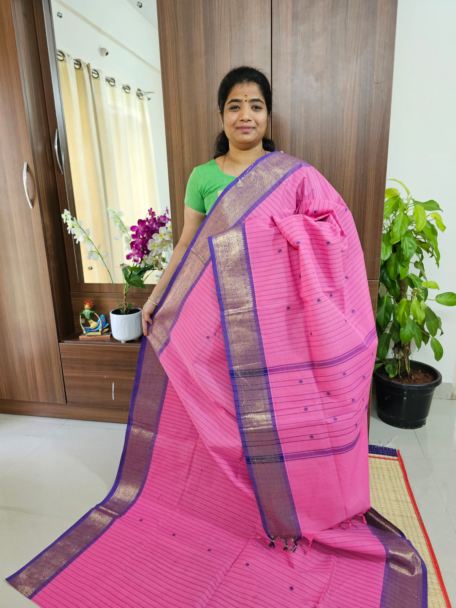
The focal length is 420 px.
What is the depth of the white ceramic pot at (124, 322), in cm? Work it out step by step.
Edges: (134, 307), (134, 339)
Actual size ≈ 15.4 cm
Size in the image = 339 - 307 = 32 px
Depth = focal length · actual size / size in the image = 420 · 15.4 / 32 = 202.1 cm
